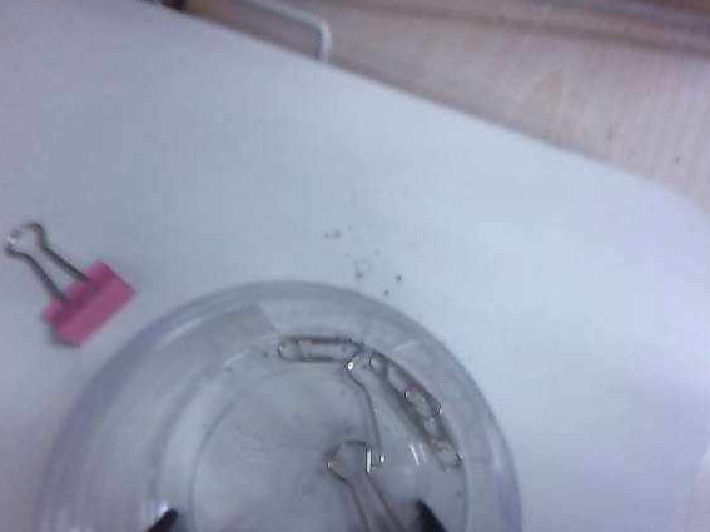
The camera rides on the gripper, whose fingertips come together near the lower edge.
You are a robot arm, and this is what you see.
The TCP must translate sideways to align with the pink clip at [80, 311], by eight centimetres to the left.
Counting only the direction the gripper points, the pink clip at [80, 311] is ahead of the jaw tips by nine centimetres.
